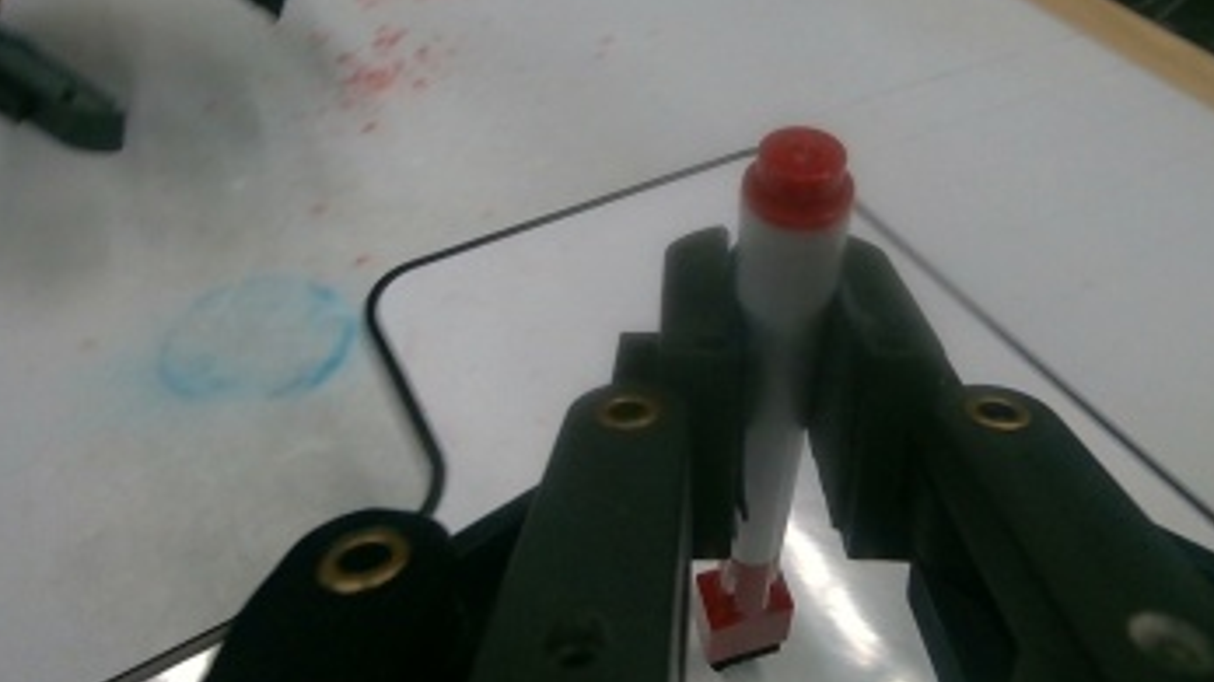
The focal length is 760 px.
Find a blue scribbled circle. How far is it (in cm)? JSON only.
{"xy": [260, 337], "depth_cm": 20.6}
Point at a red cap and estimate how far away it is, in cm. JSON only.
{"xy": [795, 180], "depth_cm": 7.7}
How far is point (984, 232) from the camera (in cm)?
26.8
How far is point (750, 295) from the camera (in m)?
0.086
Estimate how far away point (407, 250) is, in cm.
23.4
